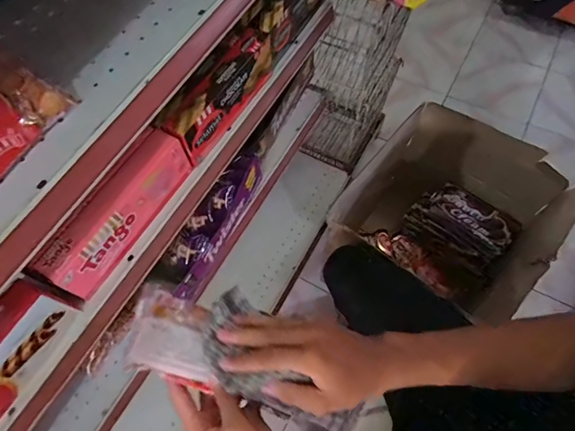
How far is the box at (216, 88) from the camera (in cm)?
57.6
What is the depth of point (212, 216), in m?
0.705
